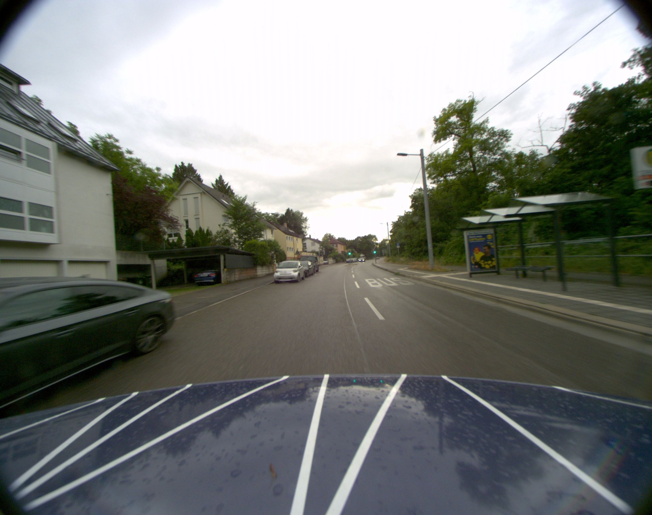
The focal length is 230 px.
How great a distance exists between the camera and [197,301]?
32.4 feet

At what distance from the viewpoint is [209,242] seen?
27.7 m

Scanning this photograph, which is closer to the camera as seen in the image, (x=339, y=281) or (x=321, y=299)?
(x=321, y=299)

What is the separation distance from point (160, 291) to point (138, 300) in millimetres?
565

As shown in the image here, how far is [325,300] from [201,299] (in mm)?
5732

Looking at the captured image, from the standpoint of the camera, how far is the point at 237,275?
55.4ft

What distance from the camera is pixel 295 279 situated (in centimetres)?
1514

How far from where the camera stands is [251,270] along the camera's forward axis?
63.7ft

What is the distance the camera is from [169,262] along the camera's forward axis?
65.8 ft

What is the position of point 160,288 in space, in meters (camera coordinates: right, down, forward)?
(-3.41, 0.57, 4.67)

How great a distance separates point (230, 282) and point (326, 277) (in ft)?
25.0

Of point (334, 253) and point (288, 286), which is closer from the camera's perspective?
point (288, 286)

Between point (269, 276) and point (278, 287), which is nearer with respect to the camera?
point (278, 287)

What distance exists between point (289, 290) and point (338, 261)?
65.1 m

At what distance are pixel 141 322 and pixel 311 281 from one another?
13255 millimetres

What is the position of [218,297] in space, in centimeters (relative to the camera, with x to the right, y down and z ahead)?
(-509, 176, 1070)

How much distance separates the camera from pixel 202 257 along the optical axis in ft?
57.2

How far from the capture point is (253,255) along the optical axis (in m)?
20.8

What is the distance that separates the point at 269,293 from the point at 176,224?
10.7m

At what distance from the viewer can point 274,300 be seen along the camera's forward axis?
31.7ft

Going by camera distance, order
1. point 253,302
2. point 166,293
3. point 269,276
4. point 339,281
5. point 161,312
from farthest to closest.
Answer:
1. point 269,276
2. point 339,281
3. point 253,302
4. point 166,293
5. point 161,312

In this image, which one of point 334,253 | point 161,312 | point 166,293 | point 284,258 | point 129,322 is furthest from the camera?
point 334,253

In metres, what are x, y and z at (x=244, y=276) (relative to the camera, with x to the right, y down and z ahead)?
(-6.54, 1.31, 18.05)
